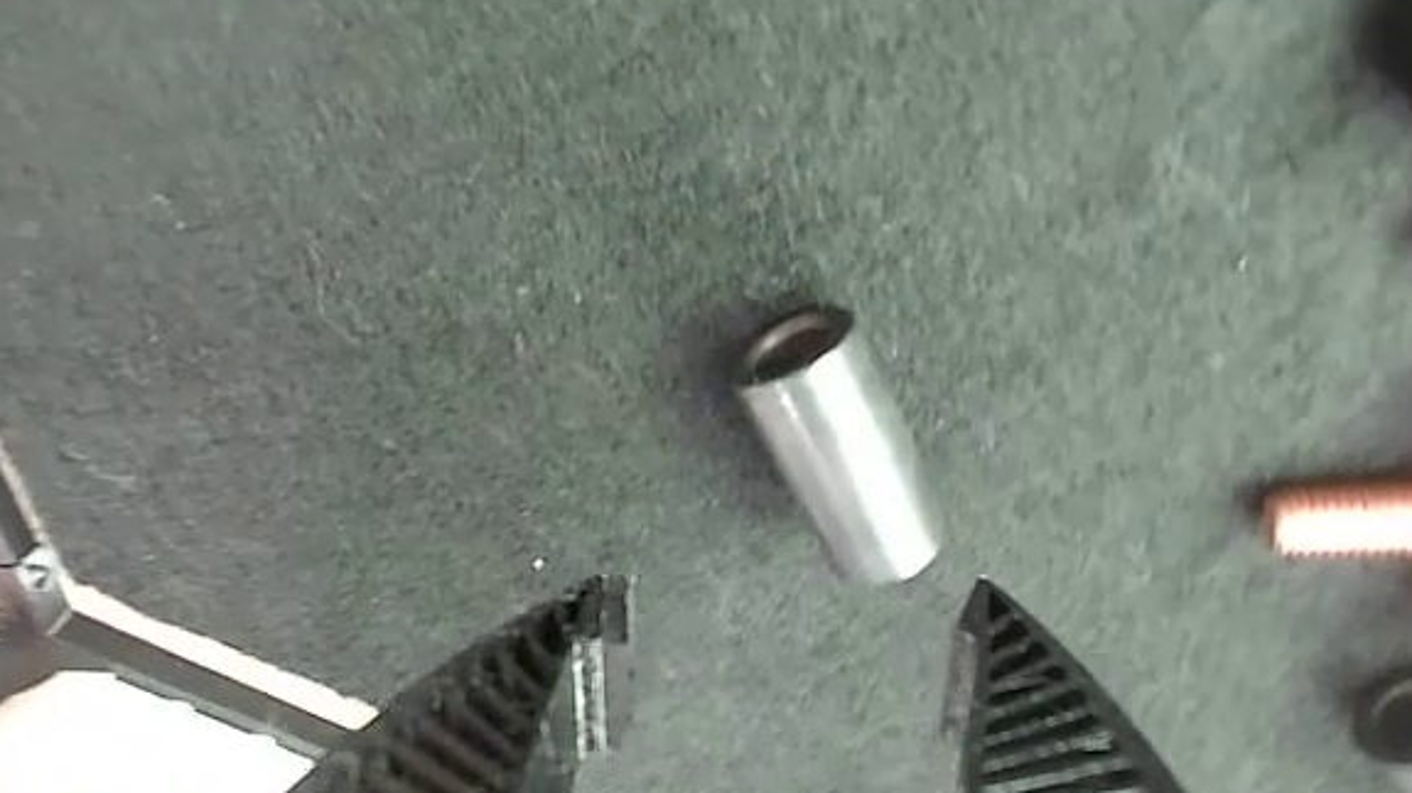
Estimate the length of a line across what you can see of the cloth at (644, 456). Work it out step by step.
True span ~ 20.7 cm
Edges: (13, 456), (1398, 456)
Span in the image = 1398 - 13 = 1385 px
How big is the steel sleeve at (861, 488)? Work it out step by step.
True span ~ 4.3 cm
Edges: (777, 320), (907, 581)
Span in the image = sqrt((907 - 777)**2 + (581 - 320)**2) = 292 px
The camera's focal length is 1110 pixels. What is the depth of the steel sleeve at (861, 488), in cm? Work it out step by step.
Depth = focal length * true span / span in the image = 1110 * 4.3 / 292 = 16.3 cm
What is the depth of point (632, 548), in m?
0.176
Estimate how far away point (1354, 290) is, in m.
0.150
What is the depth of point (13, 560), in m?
0.179
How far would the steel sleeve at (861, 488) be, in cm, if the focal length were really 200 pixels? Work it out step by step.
Depth = focal length * true span / span in the image = 200 * 4.3 / 292 = 2.9 cm
